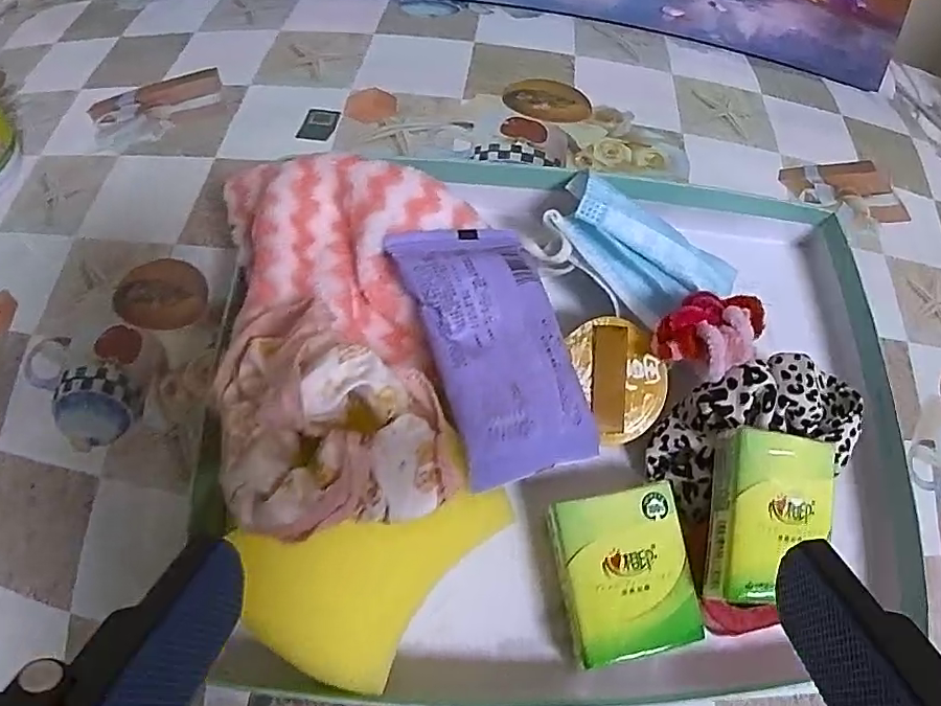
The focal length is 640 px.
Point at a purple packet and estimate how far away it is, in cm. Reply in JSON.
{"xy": [494, 368], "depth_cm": 22.9}
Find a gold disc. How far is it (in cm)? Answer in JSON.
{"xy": [614, 379], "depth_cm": 25.5}
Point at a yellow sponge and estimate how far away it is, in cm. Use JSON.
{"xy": [358, 598], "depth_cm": 19.0}
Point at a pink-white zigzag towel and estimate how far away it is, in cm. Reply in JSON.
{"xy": [326, 232], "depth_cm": 24.8}
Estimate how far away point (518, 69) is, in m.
0.38
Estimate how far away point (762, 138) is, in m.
0.37
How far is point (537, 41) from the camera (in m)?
0.40
